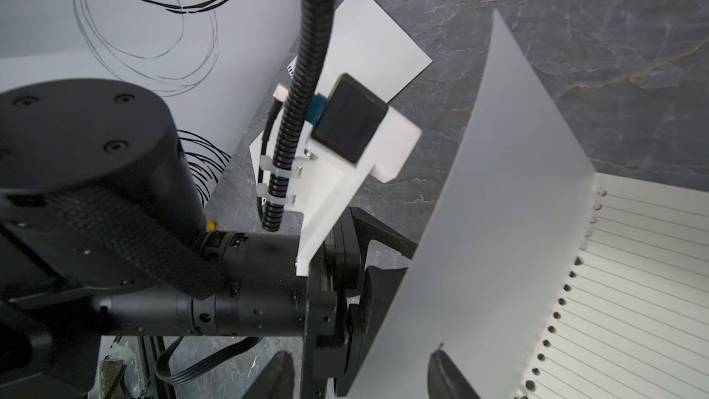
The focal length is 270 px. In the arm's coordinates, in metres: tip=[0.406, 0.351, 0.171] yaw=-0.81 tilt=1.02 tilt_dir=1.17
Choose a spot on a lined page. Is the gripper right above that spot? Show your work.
Lined page: at (644, 369)
Spot straight below the gripper: (469, 353)
Offset right in the picture ~ 0.099 m
Offset up in the picture ~ -0.006 m
Picture right, in the arm's axes = (cos(yaw), sin(yaw)) = (cos(-0.81), sin(-0.81)) = (0.689, -0.724)
Picture up, in the arm's axes = (-sin(yaw), cos(yaw)) = (0.724, 0.689)
Move = offset right * picture right + offset up * picture up = 0.099 * (0.689, -0.724) + (-0.006) * (0.724, 0.689) = (0.064, -0.076) m
Target = tip + move = (0.406, 0.351) + (0.064, -0.076) = (0.470, 0.275) m
Distance to move = sqrt(0.064**2 + (-0.076)**2) = 0.099 m
Lined up (within 0.02 m)? 0.099 >= 0.02, so no
